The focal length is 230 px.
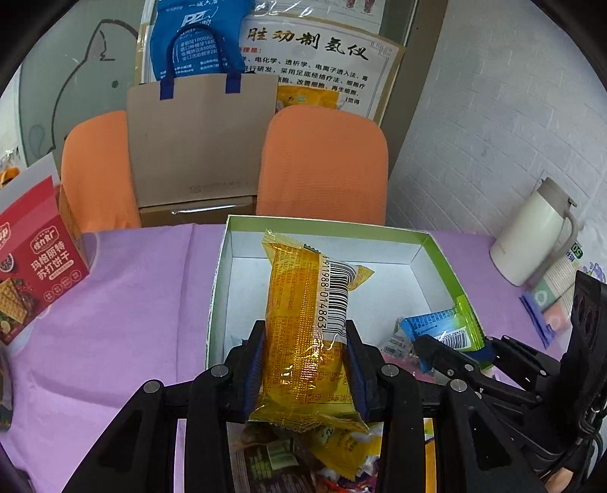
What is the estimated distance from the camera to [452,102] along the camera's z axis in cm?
55.1

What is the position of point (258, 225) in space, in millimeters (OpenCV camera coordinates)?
(-54, -47, 268)

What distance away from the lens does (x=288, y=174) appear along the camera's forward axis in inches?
21.61

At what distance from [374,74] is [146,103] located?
2.566 feet

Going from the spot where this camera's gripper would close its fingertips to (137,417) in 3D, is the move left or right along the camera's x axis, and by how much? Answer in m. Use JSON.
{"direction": "left", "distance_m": 0.053}

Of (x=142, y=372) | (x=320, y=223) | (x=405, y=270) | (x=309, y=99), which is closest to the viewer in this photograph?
(x=142, y=372)

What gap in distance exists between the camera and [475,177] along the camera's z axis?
549 millimetres

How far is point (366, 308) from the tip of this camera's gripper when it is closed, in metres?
0.173

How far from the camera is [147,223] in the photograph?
0.615 m

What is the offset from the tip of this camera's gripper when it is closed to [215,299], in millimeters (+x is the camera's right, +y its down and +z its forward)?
(-75, -7, 55)

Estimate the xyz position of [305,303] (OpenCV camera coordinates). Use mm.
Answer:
(0, 17, 107)

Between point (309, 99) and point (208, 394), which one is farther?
point (309, 99)

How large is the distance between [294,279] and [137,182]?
695 millimetres

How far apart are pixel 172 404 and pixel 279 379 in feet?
0.162

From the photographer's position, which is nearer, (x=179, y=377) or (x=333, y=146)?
(x=179, y=377)

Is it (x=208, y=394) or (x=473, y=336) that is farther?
(x=473, y=336)

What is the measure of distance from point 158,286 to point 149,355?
0.090 meters

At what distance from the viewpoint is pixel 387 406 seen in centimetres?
6.3

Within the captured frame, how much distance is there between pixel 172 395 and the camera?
65mm

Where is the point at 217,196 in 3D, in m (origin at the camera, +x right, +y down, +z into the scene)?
(-0.266, -0.213, 0.655)

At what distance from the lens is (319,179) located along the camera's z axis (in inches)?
22.59

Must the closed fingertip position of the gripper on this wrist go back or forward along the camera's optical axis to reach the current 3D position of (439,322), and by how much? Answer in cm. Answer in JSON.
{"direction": "forward", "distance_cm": 3.6}

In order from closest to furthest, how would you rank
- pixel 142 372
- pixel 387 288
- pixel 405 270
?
pixel 142 372 < pixel 387 288 < pixel 405 270

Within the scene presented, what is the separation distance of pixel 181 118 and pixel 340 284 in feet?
2.046

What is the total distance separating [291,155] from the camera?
526mm

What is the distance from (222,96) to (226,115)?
0.056 meters

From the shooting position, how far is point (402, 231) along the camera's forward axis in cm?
29.7
